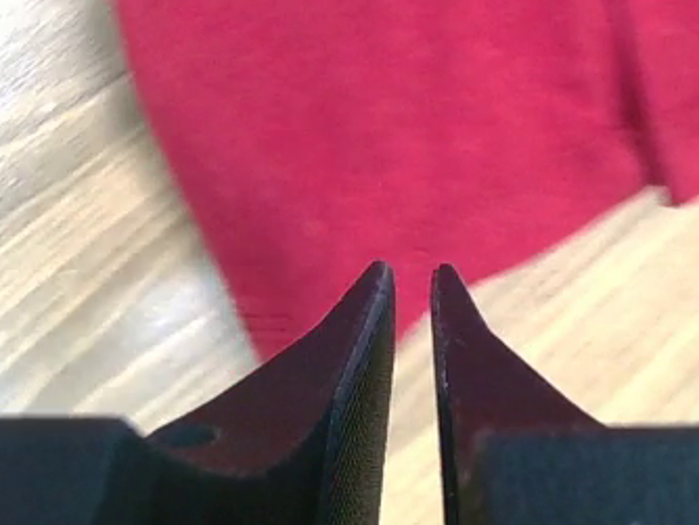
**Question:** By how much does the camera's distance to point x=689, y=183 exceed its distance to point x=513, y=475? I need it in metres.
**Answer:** about 0.185 m

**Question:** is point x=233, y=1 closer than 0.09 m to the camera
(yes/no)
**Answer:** no

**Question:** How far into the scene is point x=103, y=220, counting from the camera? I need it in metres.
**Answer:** about 0.190 m

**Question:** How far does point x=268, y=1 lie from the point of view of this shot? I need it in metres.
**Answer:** about 0.178 m

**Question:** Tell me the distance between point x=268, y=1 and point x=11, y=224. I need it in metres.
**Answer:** about 0.073 m

